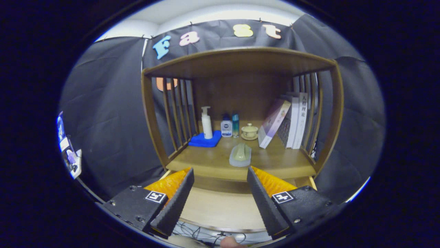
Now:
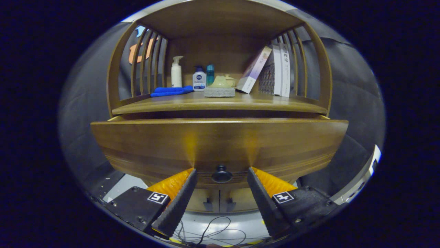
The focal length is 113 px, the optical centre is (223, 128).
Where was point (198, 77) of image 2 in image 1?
[225, 126]
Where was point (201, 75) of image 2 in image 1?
[228, 124]
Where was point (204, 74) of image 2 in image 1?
[230, 123]
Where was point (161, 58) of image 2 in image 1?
[189, 103]
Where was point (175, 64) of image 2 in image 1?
[204, 114]
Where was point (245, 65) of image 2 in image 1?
[266, 113]
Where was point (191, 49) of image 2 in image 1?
[216, 95]
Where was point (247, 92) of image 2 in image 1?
[264, 148]
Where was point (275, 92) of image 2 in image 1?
[287, 146]
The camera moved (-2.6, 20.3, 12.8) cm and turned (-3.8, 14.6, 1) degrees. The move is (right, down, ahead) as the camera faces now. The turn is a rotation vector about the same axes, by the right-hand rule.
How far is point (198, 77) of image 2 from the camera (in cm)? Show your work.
In image 1: (225, 126)
Lens distortion: too large to triangulate
Depth by eye ≈ 44.0 cm
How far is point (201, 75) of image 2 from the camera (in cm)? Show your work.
In image 1: (228, 124)
Lens distortion: too large to triangulate
Depth by eye ≈ 43.9 cm
